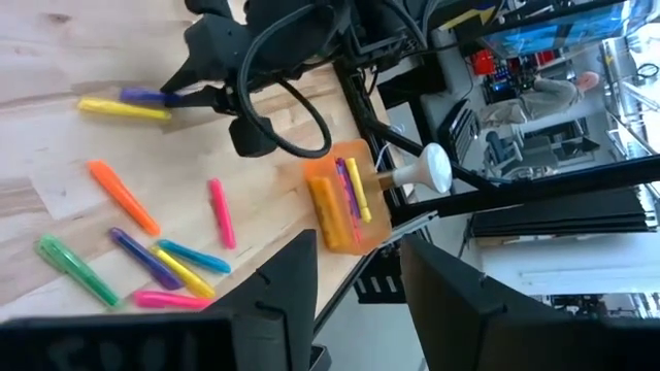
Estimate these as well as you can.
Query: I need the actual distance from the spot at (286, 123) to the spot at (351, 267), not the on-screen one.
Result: around 280 mm
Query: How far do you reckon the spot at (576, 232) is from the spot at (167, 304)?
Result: around 4203 mm
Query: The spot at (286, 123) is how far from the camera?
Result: around 547 mm
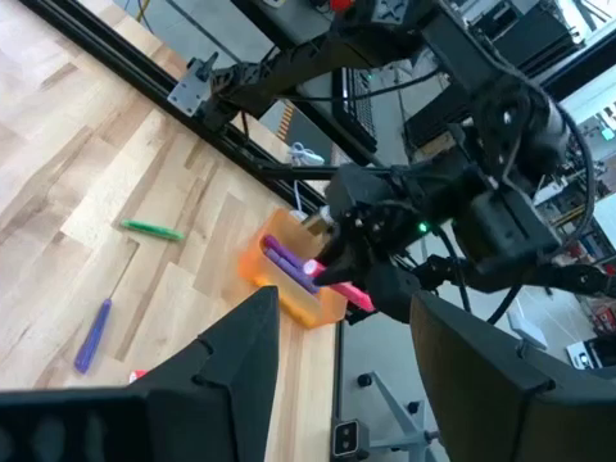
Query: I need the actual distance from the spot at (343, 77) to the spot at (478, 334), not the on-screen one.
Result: around 1157 mm
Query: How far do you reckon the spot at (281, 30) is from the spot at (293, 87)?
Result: around 335 mm
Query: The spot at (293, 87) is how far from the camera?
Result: around 650 mm
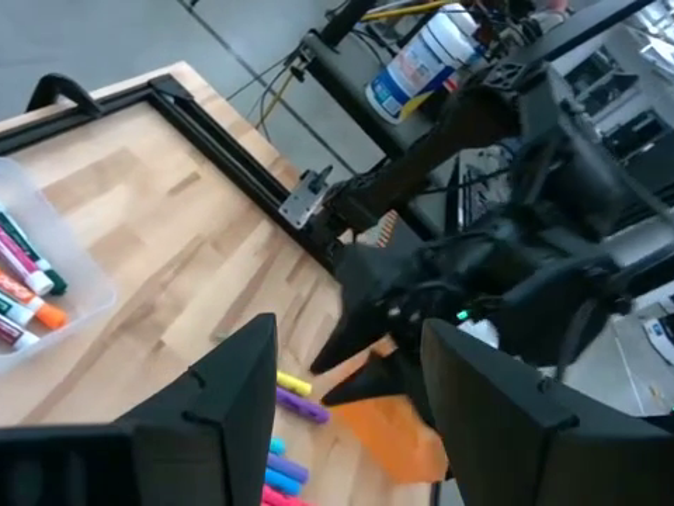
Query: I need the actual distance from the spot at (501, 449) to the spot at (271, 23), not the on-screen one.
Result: around 3671 mm
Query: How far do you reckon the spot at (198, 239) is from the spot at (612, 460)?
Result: around 628 mm
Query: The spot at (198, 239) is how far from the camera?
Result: around 635 mm
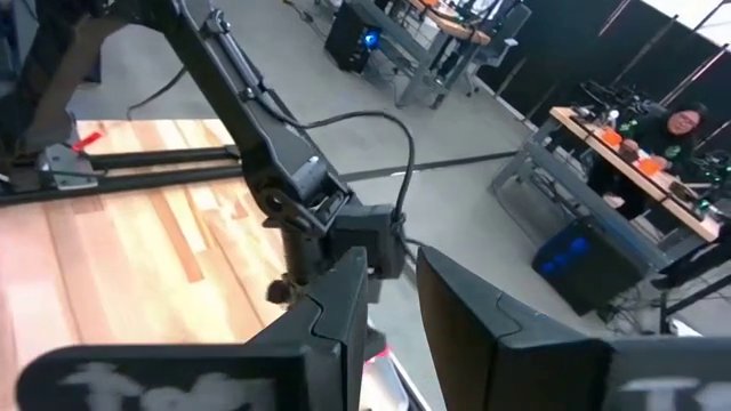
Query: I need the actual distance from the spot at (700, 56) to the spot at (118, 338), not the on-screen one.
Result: around 4918 mm
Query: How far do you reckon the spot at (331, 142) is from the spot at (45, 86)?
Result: around 2260 mm
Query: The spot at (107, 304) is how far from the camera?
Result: around 488 mm
